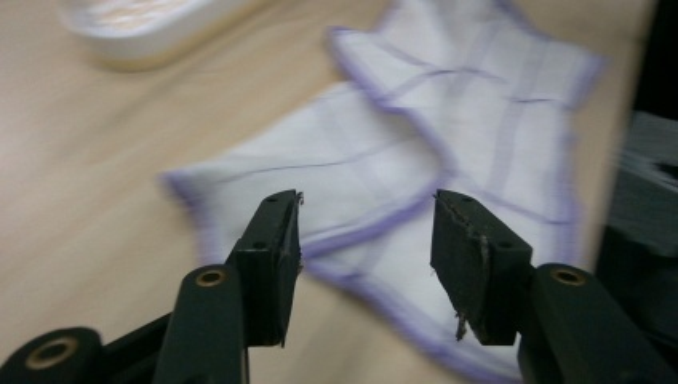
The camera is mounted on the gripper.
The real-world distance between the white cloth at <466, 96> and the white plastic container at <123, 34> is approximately 224 millimeters.
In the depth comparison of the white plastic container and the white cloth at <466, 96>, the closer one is the white plastic container.
